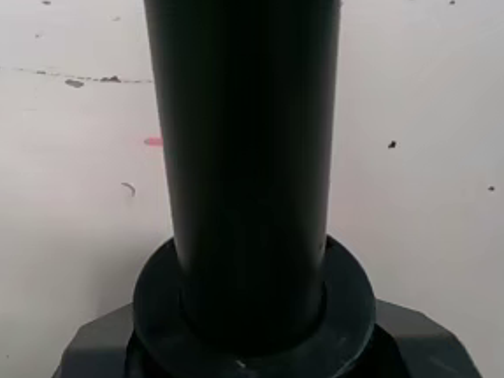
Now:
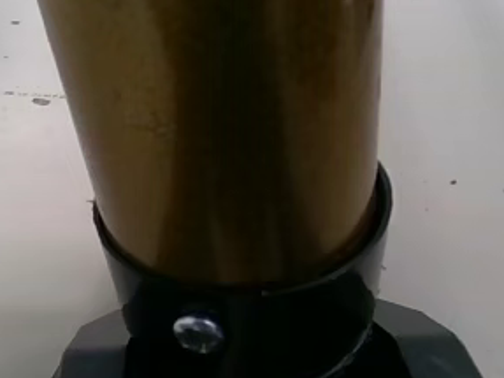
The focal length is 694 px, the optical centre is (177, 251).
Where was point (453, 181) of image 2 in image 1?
[491, 187]
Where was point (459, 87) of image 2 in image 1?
[493, 94]
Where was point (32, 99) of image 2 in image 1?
[65, 80]
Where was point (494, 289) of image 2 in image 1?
out of view
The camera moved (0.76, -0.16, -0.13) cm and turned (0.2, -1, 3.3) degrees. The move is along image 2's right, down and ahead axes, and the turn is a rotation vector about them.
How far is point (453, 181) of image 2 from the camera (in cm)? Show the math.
In image 1: (491, 187)
Lens distortion: small
Without the rotation = (491, 187) rotated by (-0.2, 1, -3.3) degrees = (501, 170)
Disparity in x = 501 - 453 = 48 px
Pixels from centre = 501 - 177 = 324 px
Depth = (focal length × move right - pixels from centre × move ahead) / disparity = (694 × 0.76 - 324 × (-0.13)) / 48 = (527.44 - (-42.12)) / 48 = 569.56 / 48 = 11.9 cm
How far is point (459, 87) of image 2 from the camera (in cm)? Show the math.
In image 1: (493, 94)
Lens distortion: small
Without the rotation = (493, 94) rotated by (-0.2, 1, -3.3) degrees = (498, 77)
Disparity in x = 498 - 459 = 39 px
Pixels from centre = 498 - 177 = 321 px
Depth = (focal length × move right - pixels from centre × move ahead) / disparity = (694 × 0.76 - 321 × (-0.13)) / 39 = (527.44 - (-41.73)) / 39 = 569.17 / 39 = 14.6 cm
